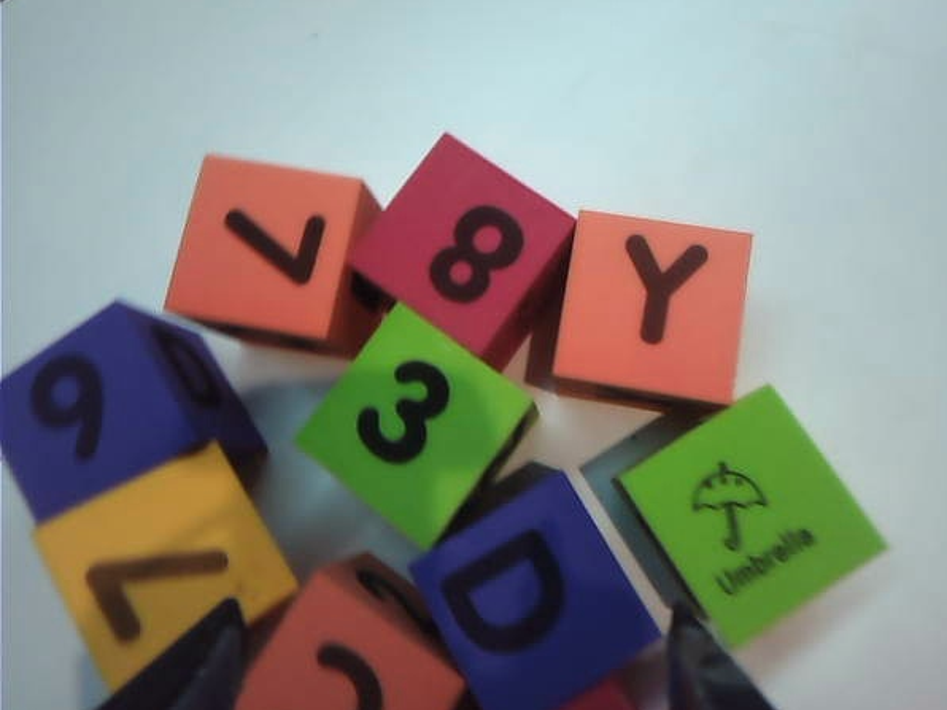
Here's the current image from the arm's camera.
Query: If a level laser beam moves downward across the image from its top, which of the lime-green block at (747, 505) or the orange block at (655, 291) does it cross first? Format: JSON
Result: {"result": "the orange block"}
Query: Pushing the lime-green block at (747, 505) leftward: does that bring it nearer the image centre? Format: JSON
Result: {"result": "yes"}
